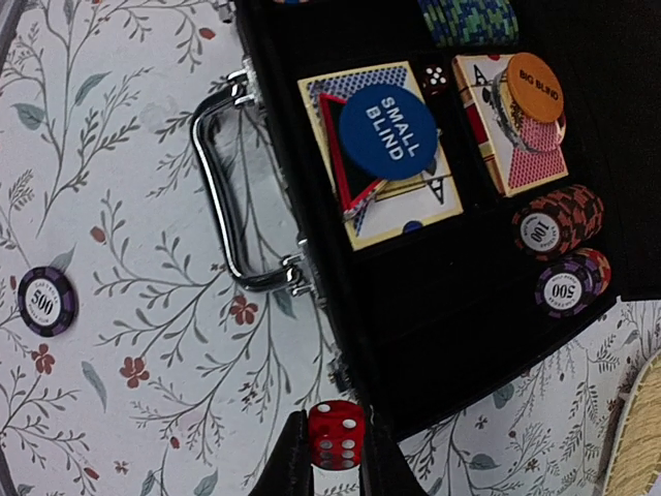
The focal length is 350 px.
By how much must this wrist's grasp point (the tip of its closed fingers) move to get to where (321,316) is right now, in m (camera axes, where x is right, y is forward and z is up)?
(-0.007, 0.095, 0.014)

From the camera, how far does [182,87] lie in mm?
174

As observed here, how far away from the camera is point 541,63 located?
0.182m

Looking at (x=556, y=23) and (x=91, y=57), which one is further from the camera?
(x=556, y=23)

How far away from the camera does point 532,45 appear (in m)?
0.191

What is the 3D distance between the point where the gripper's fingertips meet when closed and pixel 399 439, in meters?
0.090

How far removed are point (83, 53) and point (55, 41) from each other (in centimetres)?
3.0

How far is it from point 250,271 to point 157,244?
5.2 cm

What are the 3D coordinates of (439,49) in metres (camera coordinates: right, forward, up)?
(0.064, 0.182, 0.118)

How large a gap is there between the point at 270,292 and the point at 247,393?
0.058m

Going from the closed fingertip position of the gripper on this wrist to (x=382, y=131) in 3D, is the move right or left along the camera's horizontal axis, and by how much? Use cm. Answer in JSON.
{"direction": "right", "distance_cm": 2.2}

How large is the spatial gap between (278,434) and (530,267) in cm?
18.2

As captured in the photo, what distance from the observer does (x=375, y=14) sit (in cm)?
18.1

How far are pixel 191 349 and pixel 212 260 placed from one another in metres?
0.050

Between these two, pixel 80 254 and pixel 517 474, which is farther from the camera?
pixel 517 474

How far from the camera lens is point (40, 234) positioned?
0.155m

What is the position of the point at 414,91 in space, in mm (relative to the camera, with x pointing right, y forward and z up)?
(45, 175, 84)

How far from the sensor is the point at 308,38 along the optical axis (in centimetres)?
17.5

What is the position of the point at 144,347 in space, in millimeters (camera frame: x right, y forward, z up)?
(-103, 168, -56)

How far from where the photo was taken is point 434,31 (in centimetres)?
17.1

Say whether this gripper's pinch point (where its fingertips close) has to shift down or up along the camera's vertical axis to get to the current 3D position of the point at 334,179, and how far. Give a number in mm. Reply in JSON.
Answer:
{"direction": "up", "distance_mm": 83}

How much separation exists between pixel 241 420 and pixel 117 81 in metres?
0.209

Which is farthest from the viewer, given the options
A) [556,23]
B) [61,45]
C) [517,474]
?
[517,474]

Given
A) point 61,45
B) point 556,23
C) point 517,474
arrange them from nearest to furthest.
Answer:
point 61,45, point 556,23, point 517,474

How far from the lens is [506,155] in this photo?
0.614 feet

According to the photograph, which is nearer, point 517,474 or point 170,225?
point 170,225

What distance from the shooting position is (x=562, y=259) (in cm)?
19.4
